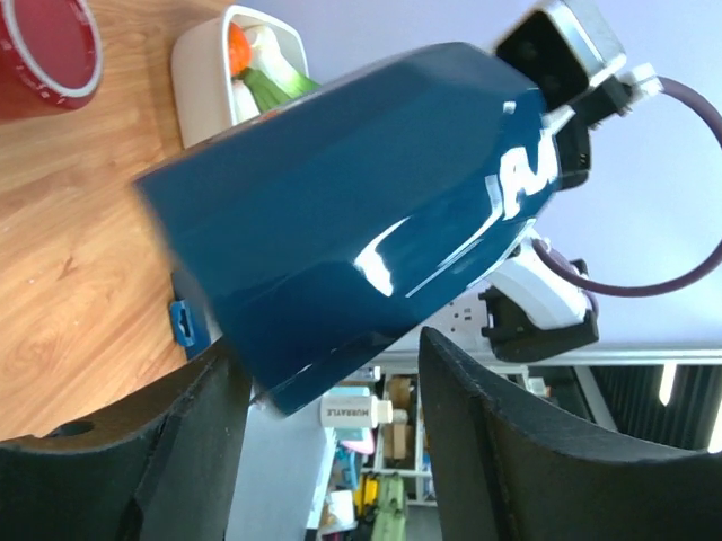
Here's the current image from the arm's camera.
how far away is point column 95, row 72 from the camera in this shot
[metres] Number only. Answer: 0.289
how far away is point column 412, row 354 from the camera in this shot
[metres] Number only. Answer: 1.019
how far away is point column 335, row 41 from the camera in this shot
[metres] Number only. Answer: 0.805
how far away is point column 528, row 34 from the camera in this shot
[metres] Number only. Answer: 0.217
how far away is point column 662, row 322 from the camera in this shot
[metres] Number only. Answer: 0.921
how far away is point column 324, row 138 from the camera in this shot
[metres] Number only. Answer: 0.122
